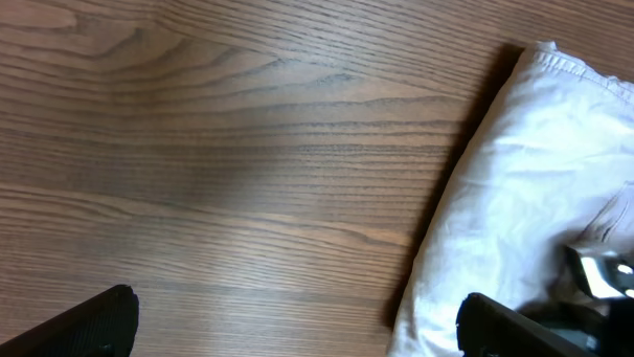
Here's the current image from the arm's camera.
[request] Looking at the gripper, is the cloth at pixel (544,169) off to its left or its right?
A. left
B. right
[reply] B
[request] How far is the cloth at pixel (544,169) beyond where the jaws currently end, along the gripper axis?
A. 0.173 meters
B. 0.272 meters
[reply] A
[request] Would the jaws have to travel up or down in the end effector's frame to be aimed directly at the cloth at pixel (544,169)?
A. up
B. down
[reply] B
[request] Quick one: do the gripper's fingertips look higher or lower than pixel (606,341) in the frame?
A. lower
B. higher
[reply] B
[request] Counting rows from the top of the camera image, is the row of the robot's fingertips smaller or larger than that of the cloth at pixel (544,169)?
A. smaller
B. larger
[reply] B
